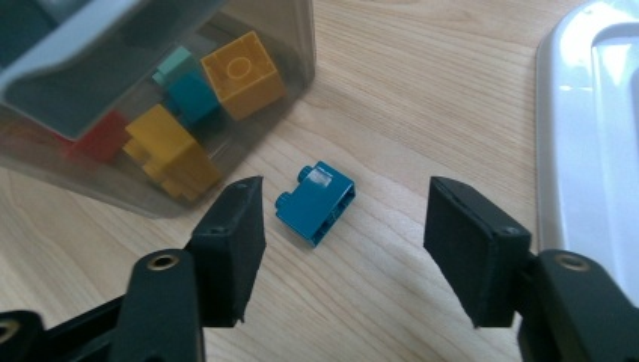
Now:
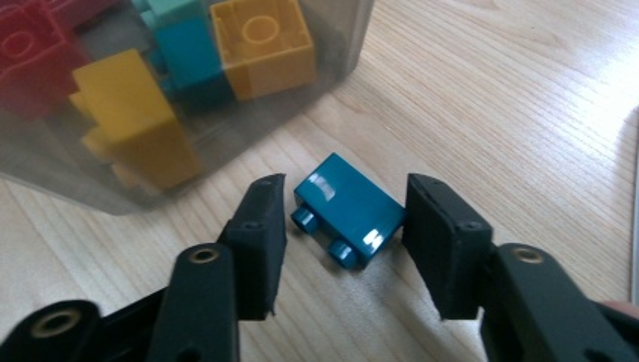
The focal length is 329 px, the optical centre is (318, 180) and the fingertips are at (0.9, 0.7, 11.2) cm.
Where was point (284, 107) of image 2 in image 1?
[268, 118]
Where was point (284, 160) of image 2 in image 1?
[277, 156]
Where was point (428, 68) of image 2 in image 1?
[371, 62]
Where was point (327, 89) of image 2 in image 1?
[298, 97]
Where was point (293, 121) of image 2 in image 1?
[277, 126]
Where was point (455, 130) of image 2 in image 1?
[398, 104]
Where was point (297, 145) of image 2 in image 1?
[284, 143]
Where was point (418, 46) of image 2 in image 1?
[360, 46]
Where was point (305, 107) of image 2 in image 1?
[284, 114]
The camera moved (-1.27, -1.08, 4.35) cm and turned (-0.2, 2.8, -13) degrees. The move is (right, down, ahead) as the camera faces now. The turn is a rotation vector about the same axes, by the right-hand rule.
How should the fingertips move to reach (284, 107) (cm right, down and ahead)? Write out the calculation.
Match in image 1: (268, 118)
Lens distortion: small
Corrected for the turn = (268, 118) rotated by (0.2, -2.8, 13) degrees = (267, 105)
Shift in x = 267 - 284 = -17 px
Pixels from centre = 267 - 318 = -51 px
Depth = (focal length * move right - pixels from centre * move ahead) / shift = (329 * (-1.27) - (-51) * 4.35) / (-17) = (-417.83 - (-221.85)) / (-17) = -195.98 / (-17) = 11.5 cm
Right of the camera = (x - centre x) * depth / focal length = (284 - 318) * 11.5 / 329 = -1.2 cm
Down from the camera = (y - centre y) * depth / focal length = (107 - 180) * 11.5 / 329 = -2.6 cm
Offset = (right, down, depth) - fingertips = (-1.2, -2.6, 11.5) - (0.9, 0.7, 11.2) = (-2.1, -3.3, 0.3) cm
Would closing now pinch that exact spot? no
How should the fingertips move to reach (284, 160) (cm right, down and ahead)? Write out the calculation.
Match in image 1: (277, 156)
Lens distortion: small
Corrected for the turn = (277, 156) rotated by (0.2, -2.8, 13) degrees = (267, 144)
Shift in x = 267 - 284 = -17 px
Pixels from centre = 267 - 318 = -51 px
Depth = (focal length * move right - pixels from centre * move ahead) / shift = (329 * (-1.27) - (-51) * 4.35) / (-17) = (-417.83 - (-221.85)) / (-17) = -195.98 / (-17) = 11.5 cm
Right of the camera = (x - centre x) * depth / focal length = (284 - 318) * 11.5 / 329 = -1.2 cm
Down from the camera = (y - centre y) * depth / focal length = (160 - 180) * 11.5 / 329 = -0.7 cm
Offset = (right, down, depth) - fingertips = (-1.2, -0.7, 11.5) - (0.9, 0.7, 11.2) = (-2.1, -1.4, 0.3) cm
Would closing now pinch that exact spot? maybe
